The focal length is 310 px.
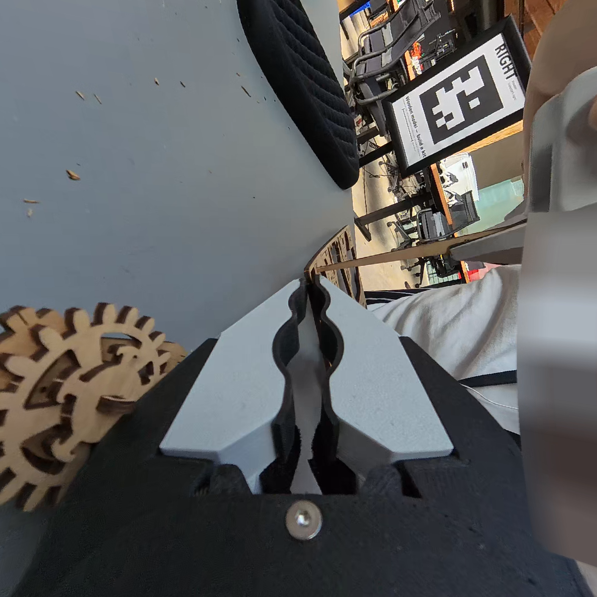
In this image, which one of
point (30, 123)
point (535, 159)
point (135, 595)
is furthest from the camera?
point (535, 159)

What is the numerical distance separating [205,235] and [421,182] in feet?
14.490

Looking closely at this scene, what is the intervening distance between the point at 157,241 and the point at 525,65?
896 mm

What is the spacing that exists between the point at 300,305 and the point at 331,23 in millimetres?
533

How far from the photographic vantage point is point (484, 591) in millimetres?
40

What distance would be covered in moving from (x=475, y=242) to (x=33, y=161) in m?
0.158

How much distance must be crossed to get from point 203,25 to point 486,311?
1.205 ft

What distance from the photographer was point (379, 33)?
9.775 feet

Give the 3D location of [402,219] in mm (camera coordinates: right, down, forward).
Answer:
(1483, -1110, 4273)

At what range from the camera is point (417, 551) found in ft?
0.146

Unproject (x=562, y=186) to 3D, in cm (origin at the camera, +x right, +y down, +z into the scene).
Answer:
(9.9, -4.2, 11.0)

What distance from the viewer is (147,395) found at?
7.8 cm

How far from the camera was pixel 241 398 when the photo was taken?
0.250 ft

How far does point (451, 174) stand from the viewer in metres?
2.675

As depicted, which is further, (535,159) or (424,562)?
(535,159)

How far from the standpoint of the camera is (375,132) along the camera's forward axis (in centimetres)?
251.1

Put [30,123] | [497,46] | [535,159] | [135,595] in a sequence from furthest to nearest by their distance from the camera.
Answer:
[497,46]
[535,159]
[30,123]
[135,595]

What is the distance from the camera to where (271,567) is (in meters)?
0.044

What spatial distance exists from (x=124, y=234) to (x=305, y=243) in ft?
0.444

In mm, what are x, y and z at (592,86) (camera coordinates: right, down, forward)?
(101, -73, 102)

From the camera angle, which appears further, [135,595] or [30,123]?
[30,123]

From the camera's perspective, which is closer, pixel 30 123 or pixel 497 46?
pixel 30 123

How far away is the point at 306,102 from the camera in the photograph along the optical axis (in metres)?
0.247
